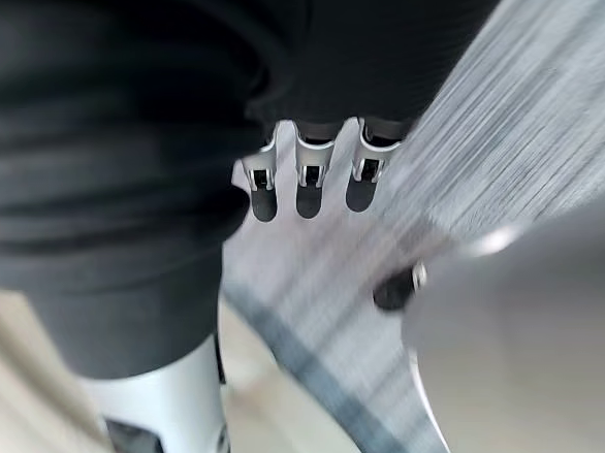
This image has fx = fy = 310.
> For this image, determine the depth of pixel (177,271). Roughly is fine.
5 centimetres, roughly.
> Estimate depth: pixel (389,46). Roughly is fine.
I'd say 6 centimetres.
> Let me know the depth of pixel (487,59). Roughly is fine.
Looks like 54 centimetres.
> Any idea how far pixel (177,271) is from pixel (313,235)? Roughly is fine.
Around 54 centimetres.
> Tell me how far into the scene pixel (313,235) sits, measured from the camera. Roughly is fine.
Roughly 60 centimetres from the viewpoint.
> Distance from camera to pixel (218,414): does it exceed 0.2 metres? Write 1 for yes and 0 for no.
0
